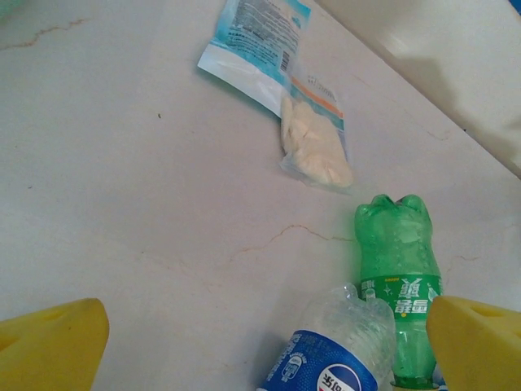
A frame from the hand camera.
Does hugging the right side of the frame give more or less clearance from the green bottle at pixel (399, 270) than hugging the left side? Less.
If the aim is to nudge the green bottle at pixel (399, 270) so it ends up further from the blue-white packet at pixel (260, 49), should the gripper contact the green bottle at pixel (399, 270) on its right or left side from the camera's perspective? Left.
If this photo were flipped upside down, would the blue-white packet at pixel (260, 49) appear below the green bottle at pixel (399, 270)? Yes.
